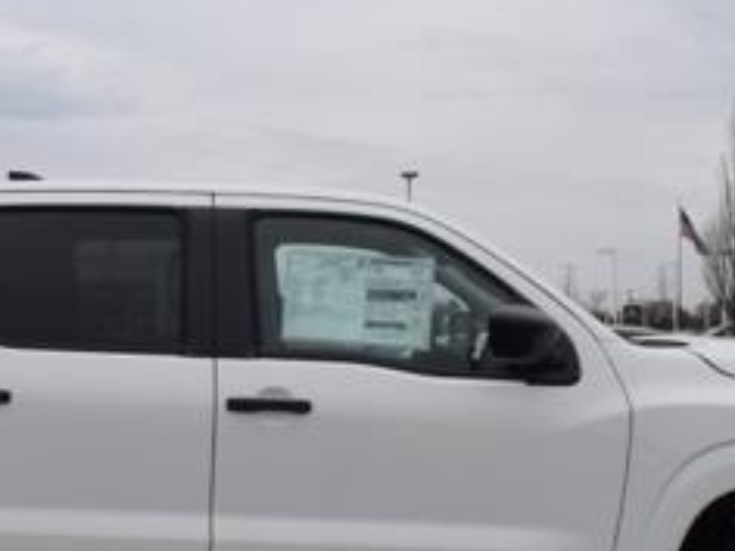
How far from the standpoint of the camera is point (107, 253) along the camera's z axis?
18.0ft

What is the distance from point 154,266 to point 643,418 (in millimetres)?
1656

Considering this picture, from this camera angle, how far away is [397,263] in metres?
5.49

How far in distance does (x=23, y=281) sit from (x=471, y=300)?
148 centimetres

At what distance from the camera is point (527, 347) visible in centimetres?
518

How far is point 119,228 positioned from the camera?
5.53 m

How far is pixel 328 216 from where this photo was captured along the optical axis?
5511mm

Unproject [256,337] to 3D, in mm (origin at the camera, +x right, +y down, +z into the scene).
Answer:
(-359, 202, 5356)

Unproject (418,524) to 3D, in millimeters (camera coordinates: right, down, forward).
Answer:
(164, 791, 5229)

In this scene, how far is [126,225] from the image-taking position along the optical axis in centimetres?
553

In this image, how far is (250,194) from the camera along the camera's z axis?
18.3 feet

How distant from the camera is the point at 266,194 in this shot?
5562mm

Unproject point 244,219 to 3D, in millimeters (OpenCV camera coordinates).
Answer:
(-409, -185, 5506)

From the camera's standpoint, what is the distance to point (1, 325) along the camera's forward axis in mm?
5376

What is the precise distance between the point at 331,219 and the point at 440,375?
2.12ft
